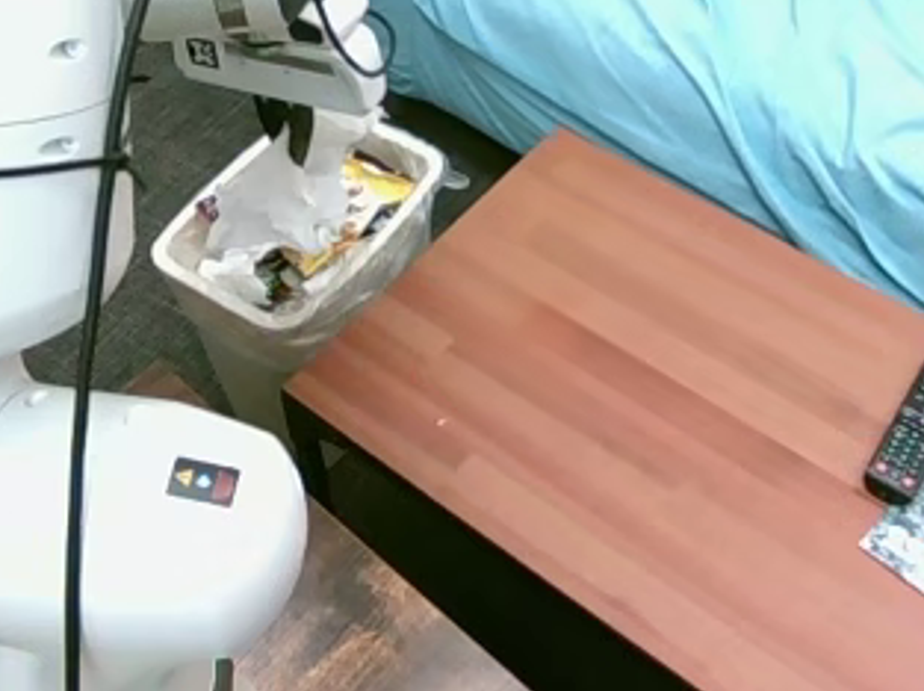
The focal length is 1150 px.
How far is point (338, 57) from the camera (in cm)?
97.2
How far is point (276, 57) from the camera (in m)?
1.02
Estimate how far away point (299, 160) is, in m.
1.10
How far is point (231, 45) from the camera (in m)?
1.03
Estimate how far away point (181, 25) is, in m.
0.85
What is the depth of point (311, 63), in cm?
100.4
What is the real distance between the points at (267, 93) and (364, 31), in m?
0.13
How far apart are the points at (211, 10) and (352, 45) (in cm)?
16.2
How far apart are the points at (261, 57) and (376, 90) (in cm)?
10.7
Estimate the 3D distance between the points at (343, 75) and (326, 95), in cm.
3.6
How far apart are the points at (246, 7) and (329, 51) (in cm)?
13.4
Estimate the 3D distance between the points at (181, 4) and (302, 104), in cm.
23.4
